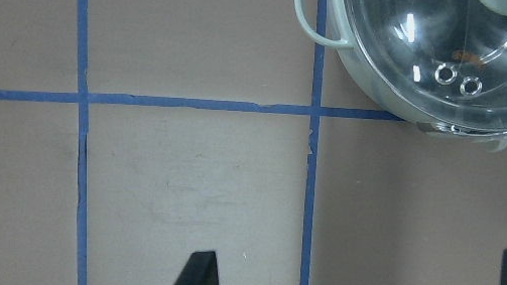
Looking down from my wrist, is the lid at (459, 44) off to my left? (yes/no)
No.

